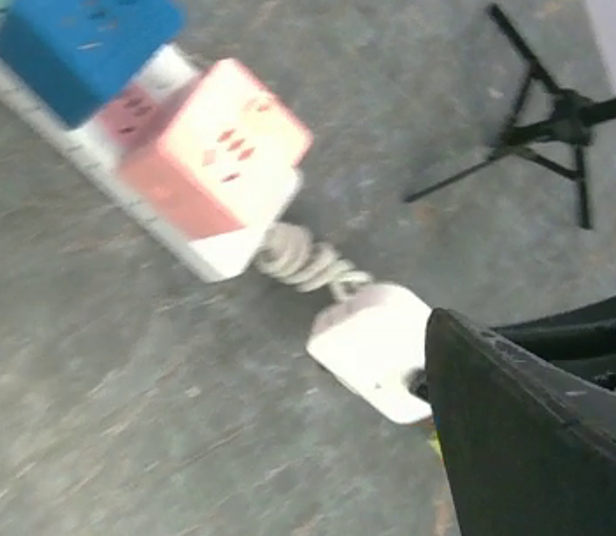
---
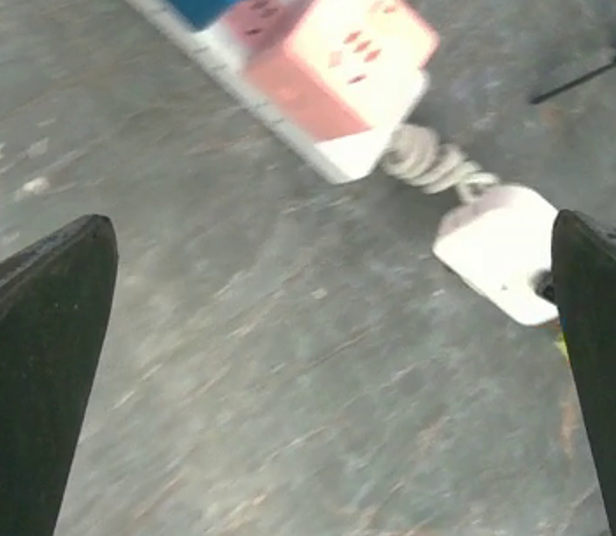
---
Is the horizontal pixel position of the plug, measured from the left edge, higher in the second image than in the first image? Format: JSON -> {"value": "yes"}
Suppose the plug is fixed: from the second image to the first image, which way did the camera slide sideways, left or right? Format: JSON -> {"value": "right"}
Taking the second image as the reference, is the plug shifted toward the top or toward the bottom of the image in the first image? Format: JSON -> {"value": "toward the bottom"}
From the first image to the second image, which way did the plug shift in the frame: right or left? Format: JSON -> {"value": "right"}
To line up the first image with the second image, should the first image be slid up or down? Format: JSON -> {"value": "up"}
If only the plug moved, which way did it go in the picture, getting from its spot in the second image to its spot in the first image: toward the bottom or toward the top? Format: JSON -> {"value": "toward the bottom"}
